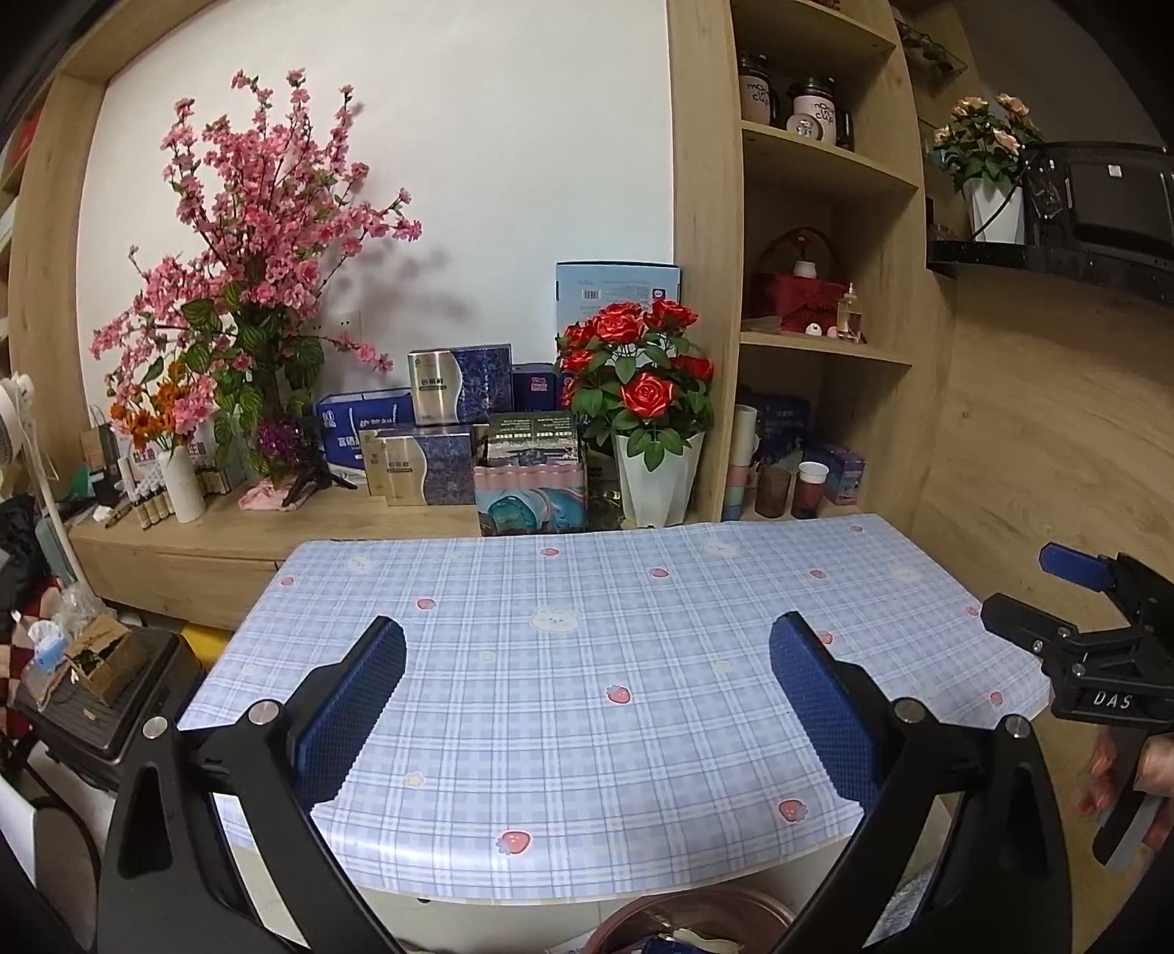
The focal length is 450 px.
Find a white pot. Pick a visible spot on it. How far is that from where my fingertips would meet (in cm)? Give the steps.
Where the fingertips would meet: pixel (583, 605), depth ≈ 13.1 cm
White pot: pixel (654, 494), depth ≈ 82.6 cm
Forward = object depth - fingertip depth = 82.6 - 13.1 = 69.5 cm
Right of the fingertips ≈ 12.9 cm
Down from the fingertips ≈ -2.1 cm
Total distance = √(forward² + right² + down²) = √(69.5² + 12.9² + (-2.1)²) = 70.7 cm
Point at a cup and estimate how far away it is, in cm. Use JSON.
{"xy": [813, 475], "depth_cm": 85.9}
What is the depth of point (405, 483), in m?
0.937
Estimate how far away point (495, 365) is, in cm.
88.6
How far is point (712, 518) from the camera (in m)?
0.831
